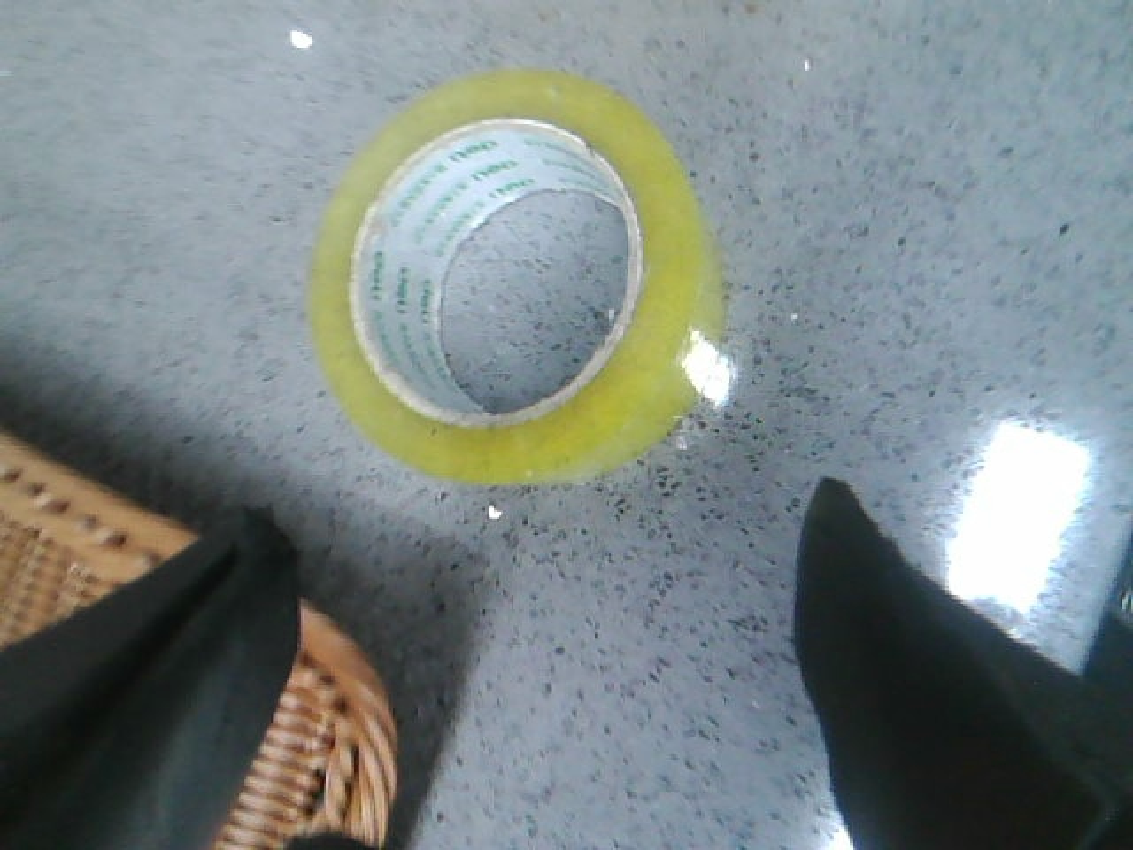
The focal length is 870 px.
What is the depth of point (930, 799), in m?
0.083
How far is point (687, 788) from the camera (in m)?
0.239
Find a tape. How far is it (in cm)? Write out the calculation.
Location: (489, 140)
Edges: (516, 71), (516, 482)
Span in the image = 482 - 71 = 411 px
Actual span ~ 10.9 cm
Depth = focal length * actual span / span in the image = 870 * 10.9 / 411 = 23.1 cm
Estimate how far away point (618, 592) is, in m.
0.252
